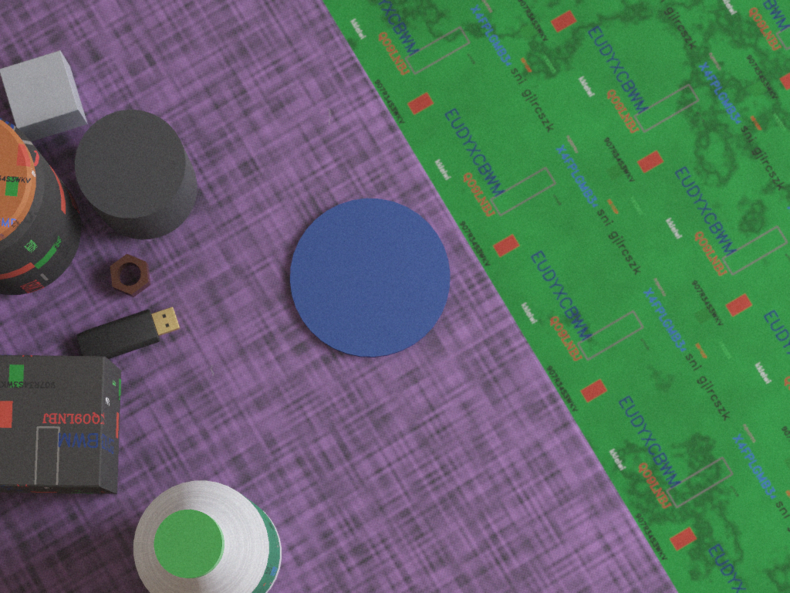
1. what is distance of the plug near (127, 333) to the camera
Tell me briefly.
The depth is 111.3cm.
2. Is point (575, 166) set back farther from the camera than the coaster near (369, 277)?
yes
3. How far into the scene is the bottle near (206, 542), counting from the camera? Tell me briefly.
92.3cm.
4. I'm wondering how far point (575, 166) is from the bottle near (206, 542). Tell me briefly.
About 112.9cm apart.
